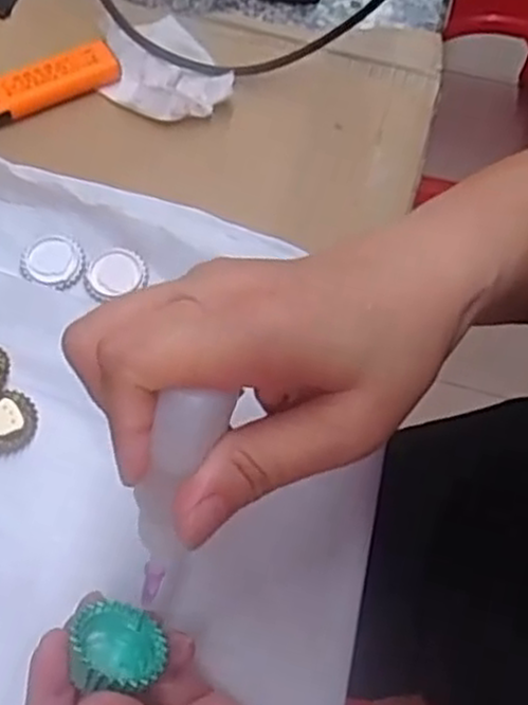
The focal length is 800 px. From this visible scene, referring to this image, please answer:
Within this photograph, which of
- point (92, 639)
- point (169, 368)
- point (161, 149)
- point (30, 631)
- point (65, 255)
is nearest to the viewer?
point (169, 368)

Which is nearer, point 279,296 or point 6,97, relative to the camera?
point 279,296

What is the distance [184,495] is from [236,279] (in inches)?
2.34

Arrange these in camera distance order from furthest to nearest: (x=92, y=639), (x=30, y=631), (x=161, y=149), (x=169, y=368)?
1. (x=161, y=149)
2. (x=30, y=631)
3. (x=92, y=639)
4. (x=169, y=368)

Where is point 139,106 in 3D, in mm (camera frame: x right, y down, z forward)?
(-66, -129, 427)

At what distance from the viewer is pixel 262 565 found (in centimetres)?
32.6

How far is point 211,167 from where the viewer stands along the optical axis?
42.3cm

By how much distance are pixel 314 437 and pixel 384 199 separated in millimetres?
237

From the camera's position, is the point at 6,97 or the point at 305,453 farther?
the point at 6,97

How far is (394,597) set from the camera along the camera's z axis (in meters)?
0.404

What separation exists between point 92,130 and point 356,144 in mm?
140

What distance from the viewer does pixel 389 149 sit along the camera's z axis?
1.437 ft

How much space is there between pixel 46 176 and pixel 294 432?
22.3cm

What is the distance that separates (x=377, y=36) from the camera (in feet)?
1.555

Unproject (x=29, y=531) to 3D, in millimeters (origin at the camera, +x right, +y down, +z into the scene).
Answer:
(-97, 74, 325)

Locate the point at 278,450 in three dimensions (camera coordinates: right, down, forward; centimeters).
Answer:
(0.4, 2.7, 21.9)

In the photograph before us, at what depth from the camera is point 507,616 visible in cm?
36.9

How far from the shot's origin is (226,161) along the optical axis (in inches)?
16.75

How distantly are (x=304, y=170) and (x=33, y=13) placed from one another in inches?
7.43

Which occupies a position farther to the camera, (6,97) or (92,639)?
(6,97)

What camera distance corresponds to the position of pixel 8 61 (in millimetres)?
448

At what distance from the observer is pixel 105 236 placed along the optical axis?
37.9 cm
